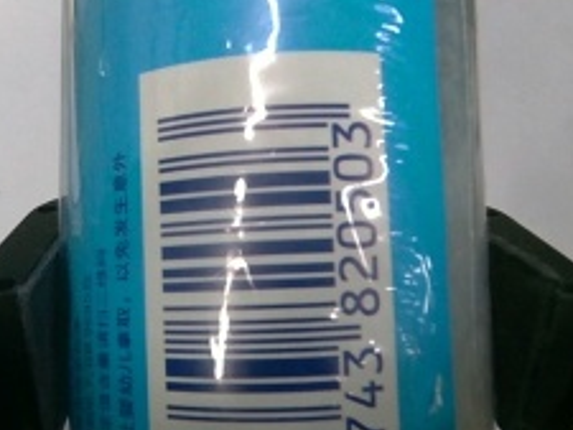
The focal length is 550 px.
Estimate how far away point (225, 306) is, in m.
0.065
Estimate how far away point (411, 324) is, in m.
0.066
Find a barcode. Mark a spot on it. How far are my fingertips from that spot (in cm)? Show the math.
Where the fingertips would meet: at (276, 278), depth: about 11.2 cm
Barcode: at (266, 311), depth: about 6.4 cm
Forward = object depth - fingertip depth = 6.4 - 11.2 = -4.8 cm
Right of the fingertips: about -0.6 cm
Down from the fingertips: about 0.1 cm
Straight-line distance = sqrt(forward^2 + right^2 + down^2) = sqrt((-4.8)^2 + (-0.6)^2 + 0.1^2) = 4.8 cm
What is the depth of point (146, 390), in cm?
6.8
